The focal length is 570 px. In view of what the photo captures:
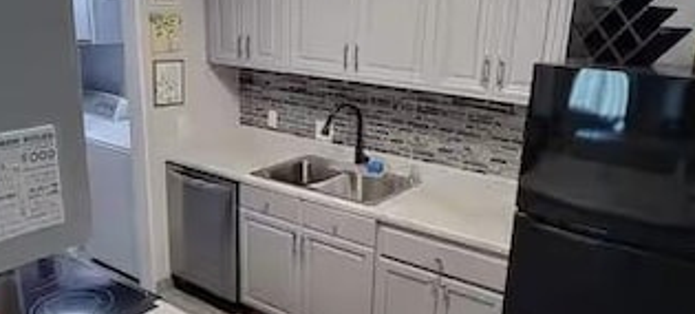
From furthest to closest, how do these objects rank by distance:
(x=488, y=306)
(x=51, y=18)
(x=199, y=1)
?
(x=199, y=1) > (x=488, y=306) > (x=51, y=18)

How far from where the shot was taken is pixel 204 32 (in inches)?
135

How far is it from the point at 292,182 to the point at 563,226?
5.57 ft

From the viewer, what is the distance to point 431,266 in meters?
2.46

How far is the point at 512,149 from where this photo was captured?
2.78 m

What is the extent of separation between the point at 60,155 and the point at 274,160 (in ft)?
7.26

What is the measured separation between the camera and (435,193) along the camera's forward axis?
2.81 meters

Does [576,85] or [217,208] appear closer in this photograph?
[576,85]

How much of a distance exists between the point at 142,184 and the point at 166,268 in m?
0.58

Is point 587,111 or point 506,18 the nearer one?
point 587,111

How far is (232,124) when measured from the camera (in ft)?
12.2

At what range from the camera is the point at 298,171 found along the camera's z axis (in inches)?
130

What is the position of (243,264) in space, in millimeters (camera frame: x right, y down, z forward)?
(-567, 590, 3147)

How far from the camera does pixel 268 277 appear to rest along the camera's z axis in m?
3.06

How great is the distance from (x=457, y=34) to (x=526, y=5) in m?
0.33

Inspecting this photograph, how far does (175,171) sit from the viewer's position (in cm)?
332

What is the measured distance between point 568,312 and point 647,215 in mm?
444

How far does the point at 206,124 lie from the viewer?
357 centimetres

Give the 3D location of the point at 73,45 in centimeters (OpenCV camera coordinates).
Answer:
(-50, -20, 105)

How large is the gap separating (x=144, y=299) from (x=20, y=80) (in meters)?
0.85

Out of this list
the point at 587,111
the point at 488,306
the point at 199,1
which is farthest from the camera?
the point at 199,1

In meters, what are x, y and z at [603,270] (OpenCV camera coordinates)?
(0.85, 0.38, 1.87)

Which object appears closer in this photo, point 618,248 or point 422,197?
point 618,248
